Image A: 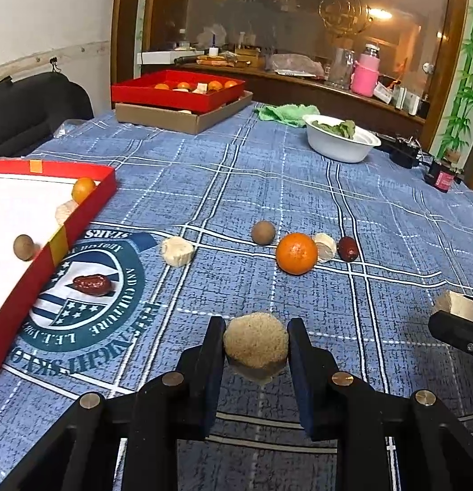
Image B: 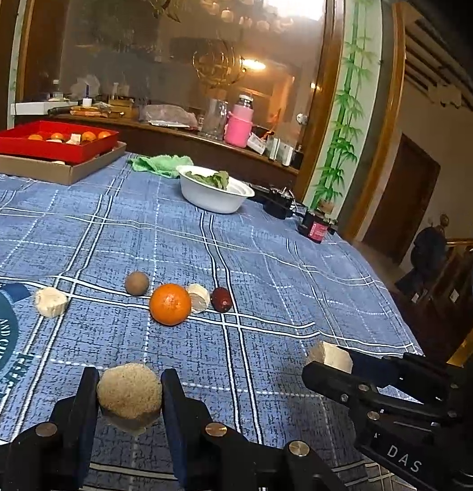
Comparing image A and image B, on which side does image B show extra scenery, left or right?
Right
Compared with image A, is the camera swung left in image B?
No
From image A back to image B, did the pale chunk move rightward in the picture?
No
